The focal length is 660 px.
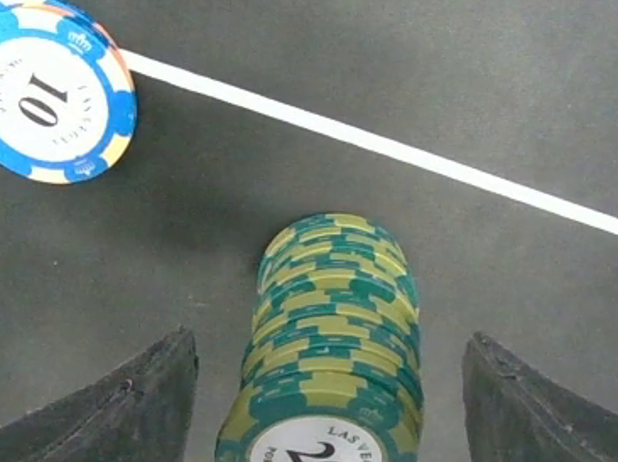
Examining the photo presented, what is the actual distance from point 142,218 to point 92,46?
0.048 meters

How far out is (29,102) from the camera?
0.149 m

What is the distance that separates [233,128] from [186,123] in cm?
1.1

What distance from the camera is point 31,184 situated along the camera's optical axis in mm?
171

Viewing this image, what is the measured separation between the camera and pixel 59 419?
0.093 meters

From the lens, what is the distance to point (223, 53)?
6.06 inches

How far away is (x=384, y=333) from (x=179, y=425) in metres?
0.046

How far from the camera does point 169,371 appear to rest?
0.125 m

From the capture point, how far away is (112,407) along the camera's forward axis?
9.8 centimetres

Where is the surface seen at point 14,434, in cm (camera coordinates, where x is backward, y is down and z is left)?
(-8.8, 2.7, 3.9)

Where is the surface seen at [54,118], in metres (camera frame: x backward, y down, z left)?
(-0.151, -0.025, 0.057)

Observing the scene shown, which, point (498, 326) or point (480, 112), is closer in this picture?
point (480, 112)

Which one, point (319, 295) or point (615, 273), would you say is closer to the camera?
point (319, 295)

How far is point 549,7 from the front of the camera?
148 millimetres

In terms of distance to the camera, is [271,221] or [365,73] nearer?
[365,73]

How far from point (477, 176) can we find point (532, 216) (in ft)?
0.067

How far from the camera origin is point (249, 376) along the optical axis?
0.134m

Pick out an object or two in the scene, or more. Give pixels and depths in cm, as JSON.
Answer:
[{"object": "blue chip", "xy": [43, 90], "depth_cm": 14.8}]
